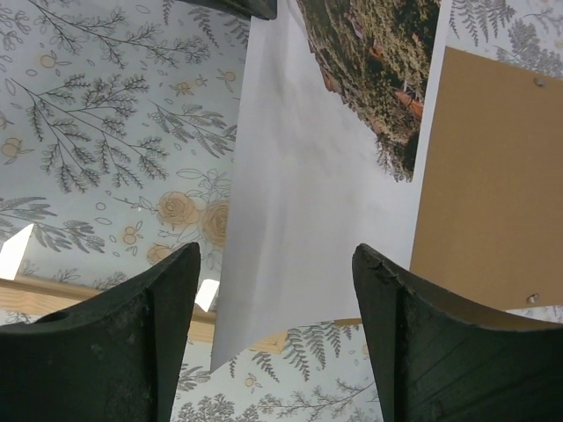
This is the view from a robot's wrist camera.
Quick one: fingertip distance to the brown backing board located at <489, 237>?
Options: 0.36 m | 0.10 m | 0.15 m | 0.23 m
0.36 m

